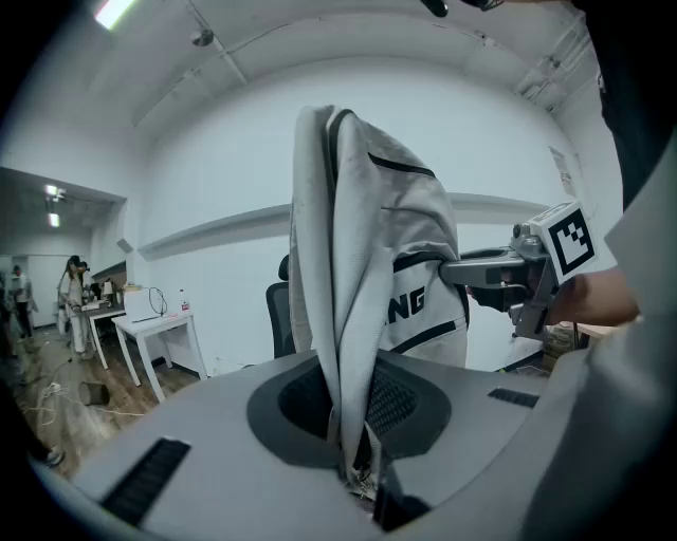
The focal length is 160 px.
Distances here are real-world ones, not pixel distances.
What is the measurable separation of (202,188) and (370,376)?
5.012 ft

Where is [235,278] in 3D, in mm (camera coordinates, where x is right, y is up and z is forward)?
(-769, -64, 1061)

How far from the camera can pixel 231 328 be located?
106.6cm

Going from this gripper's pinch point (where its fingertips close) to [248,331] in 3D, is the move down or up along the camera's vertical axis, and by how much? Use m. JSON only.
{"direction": "down", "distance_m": 0.405}

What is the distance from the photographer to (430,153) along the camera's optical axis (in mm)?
753

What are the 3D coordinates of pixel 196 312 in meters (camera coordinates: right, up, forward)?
(-1.253, -0.373, 1.099)

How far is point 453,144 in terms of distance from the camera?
73.7 centimetres

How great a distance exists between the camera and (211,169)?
92.1 centimetres

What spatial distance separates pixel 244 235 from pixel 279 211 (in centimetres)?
34.1

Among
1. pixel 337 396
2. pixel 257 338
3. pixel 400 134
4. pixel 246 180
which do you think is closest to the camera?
pixel 337 396

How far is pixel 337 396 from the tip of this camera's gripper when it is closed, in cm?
3.8

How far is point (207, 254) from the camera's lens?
108.5 cm

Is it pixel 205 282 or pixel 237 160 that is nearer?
pixel 237 160

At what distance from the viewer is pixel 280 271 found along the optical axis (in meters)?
0.890

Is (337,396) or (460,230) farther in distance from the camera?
(460,230)

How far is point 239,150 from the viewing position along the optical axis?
89.9cm

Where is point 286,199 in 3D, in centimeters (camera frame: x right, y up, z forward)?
(-31.2, 41.7, 86.7)

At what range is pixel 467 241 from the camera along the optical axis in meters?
0.948

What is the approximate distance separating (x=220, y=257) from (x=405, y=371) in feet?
4.576

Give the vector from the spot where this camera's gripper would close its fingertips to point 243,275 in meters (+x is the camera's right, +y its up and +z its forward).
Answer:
(-0.697, 0.014, 0.944)

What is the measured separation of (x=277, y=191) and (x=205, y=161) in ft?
2.755

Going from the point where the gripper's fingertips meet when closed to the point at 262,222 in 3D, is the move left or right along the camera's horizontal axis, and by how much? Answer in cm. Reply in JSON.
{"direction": "left", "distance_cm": 54.8}

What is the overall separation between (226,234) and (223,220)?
0.527ft

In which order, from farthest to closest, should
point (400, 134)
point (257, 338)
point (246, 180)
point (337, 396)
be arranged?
point (257, 338) → point (246, 180) → point (400, 134) → point (337, 396)

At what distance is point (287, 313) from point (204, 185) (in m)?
1.163

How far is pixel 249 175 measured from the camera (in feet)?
2.924

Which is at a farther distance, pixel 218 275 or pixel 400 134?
pixel 218 275
